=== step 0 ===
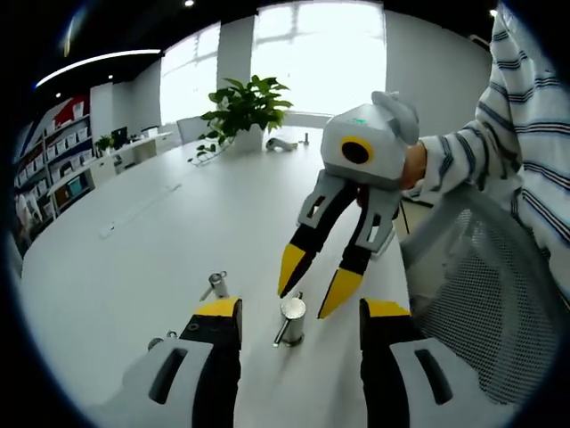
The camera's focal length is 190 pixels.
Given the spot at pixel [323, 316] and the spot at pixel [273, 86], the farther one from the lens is the spot at pixel [273, 86].
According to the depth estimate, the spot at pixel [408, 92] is 1.58 m from the camera.
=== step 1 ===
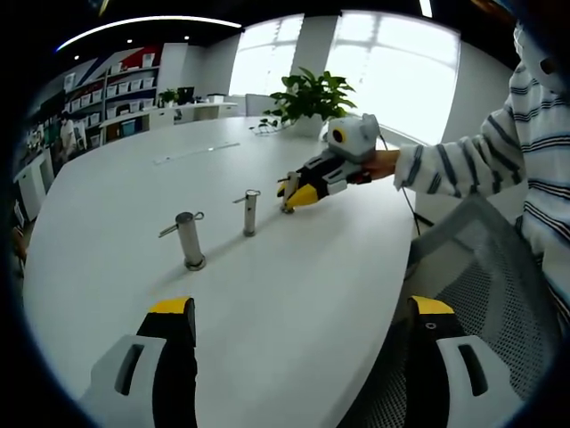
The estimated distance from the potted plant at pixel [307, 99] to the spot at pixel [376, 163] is 0.66 m.
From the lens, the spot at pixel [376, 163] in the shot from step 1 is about 0.30 m away.
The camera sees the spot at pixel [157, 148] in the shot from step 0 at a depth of 2.24 m.
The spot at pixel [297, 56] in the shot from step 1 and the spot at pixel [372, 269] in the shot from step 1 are 3.31 m apart.
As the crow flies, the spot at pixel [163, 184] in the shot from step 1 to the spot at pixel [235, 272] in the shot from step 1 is 0.27 m.
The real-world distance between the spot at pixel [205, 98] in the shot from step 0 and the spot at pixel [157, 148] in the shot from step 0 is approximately 1.17 m.
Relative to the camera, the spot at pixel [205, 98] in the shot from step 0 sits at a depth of 2.48 m.
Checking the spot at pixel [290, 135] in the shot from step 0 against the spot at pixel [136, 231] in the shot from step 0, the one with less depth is the spot at pixel [136, 231] in the shot from step 0.
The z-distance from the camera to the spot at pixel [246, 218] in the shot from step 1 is 0.23 m.
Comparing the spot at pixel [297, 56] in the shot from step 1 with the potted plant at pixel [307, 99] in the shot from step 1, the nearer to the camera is the potted plant at pixel [307, 99] in the shot from step 1.
